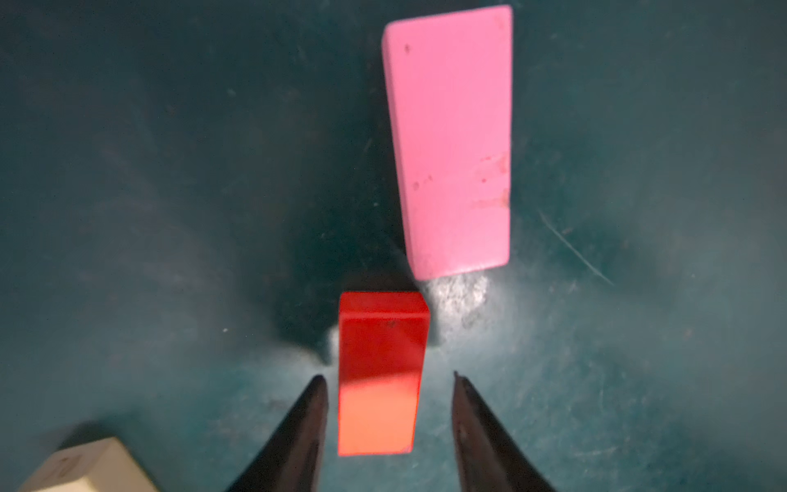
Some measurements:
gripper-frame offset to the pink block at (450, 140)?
0.6 inches to the right, 3.1 inches up, 0.2 inches forward
